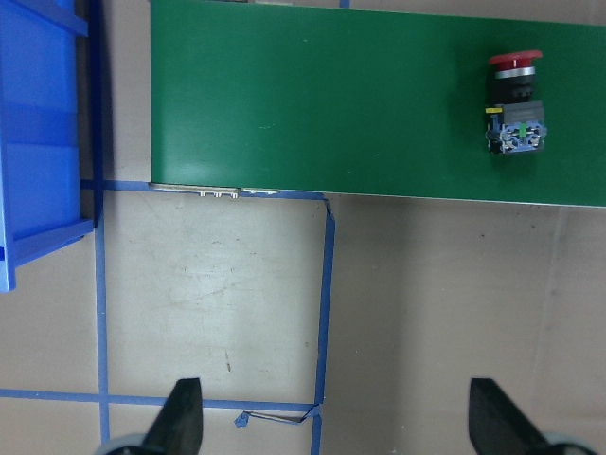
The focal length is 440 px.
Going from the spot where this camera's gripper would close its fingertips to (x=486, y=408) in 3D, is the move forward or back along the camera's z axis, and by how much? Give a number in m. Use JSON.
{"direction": "back", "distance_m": 0.029}

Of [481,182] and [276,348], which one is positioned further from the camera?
[276,348]

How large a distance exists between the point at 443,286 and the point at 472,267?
0.037 m

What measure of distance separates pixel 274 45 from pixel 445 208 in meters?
0.235

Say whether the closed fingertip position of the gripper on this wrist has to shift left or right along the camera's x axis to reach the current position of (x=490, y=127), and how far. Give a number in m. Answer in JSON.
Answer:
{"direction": "right", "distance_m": 0.142}

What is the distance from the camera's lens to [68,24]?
38.7 cm

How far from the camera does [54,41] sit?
384mm

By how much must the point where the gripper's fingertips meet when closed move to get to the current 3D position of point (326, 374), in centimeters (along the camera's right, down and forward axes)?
(1.1, 10.5, 32.9)

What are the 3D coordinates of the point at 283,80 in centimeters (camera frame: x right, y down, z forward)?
(-1.8, -12.5, 36.8)

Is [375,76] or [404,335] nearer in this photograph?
[375,76]

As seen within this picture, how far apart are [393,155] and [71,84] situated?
0.311 metres

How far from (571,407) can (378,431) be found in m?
0.222

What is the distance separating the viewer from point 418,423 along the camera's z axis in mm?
501

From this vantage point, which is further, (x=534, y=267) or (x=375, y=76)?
(x=534, y=267)

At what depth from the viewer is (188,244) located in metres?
0.462

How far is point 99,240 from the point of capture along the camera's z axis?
46.0cm

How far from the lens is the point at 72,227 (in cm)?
41.4

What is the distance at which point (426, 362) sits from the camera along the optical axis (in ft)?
1.600

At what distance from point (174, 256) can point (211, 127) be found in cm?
15.8

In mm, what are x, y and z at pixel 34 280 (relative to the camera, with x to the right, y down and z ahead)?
(-289, 54, 467)

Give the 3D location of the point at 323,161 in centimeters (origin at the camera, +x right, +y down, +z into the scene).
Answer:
(1.5, -5.8, 37.9)

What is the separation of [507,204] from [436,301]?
0.417ft

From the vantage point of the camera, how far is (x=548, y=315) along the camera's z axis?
0.480 meters

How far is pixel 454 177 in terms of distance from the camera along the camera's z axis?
0.382m

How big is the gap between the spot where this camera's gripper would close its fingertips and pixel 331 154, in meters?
0.250
